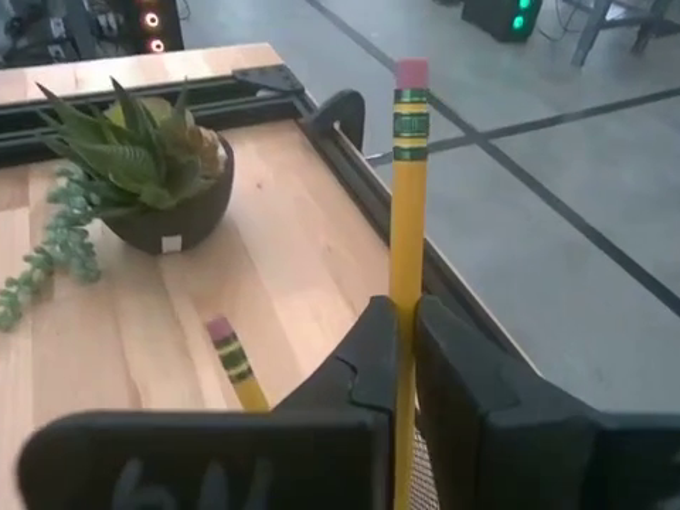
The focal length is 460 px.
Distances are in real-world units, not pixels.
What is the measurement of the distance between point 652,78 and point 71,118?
126.25 inches

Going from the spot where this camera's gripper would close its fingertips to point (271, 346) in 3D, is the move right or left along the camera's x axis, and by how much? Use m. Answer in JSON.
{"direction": "left", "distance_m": 0.057}

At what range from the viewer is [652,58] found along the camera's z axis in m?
2.803

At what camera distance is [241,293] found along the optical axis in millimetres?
313

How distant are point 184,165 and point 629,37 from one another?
12.213ft

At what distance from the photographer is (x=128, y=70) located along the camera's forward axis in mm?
519

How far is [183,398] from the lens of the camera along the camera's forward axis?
0.260m

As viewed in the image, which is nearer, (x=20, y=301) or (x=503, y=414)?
(x=503, y=414)

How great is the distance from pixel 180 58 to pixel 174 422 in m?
0.591

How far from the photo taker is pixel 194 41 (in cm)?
254.3

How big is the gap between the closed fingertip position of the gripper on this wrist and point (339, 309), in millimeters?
201

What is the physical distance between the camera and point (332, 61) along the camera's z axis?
2486 mm

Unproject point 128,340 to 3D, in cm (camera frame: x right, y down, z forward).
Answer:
(-12.8, 5.2, 28.5)

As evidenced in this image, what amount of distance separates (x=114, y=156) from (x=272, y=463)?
0.261 m

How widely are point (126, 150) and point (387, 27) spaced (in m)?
2.977

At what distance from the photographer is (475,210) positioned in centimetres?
168.2

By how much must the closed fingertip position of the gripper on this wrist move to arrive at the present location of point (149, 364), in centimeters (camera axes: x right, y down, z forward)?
(-12.6, 4.5, 16.5)

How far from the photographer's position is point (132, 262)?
0.328 meters

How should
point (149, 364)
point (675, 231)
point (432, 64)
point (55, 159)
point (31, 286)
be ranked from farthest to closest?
point (432, 64), point (675, 231), point (55, 159), point (31, 286), point (149, 364)

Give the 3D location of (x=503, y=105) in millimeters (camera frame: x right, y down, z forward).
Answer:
(813, -741, 2259)

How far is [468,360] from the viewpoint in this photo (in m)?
0.075

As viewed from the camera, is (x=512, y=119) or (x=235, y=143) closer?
(x=235, y=143)

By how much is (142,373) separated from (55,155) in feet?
0.788

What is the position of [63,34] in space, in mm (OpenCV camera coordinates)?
(-993, -791, 1690)

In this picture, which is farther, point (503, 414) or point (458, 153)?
point (458, 153)

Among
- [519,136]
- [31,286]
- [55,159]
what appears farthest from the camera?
[519,136]

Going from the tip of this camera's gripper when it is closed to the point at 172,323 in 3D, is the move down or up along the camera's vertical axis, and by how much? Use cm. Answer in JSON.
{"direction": "down", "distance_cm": 2.4}
